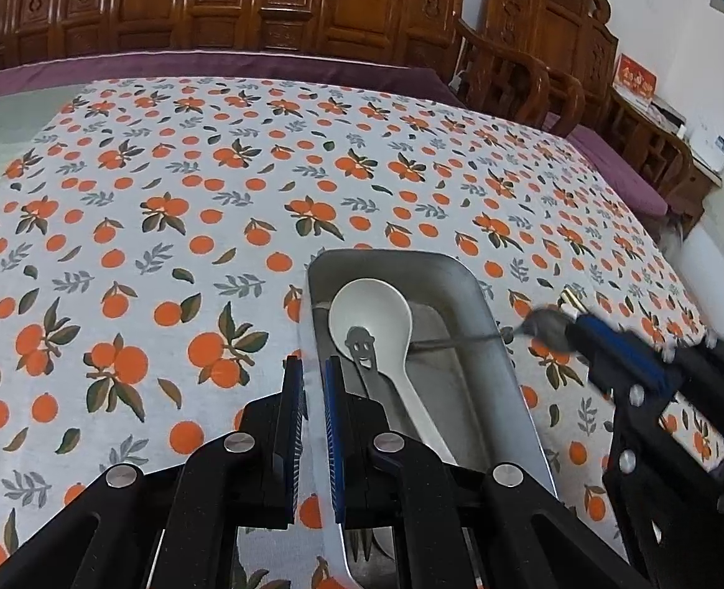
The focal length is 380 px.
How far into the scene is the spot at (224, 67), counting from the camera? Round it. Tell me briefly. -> 85 centimeters from the camera.
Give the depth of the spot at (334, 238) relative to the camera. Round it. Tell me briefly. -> Looks like 34 centimeters.
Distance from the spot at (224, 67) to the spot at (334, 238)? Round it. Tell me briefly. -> Straight line: 83 centimeters.
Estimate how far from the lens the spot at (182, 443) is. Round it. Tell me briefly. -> Estimated at 20 centimeters.
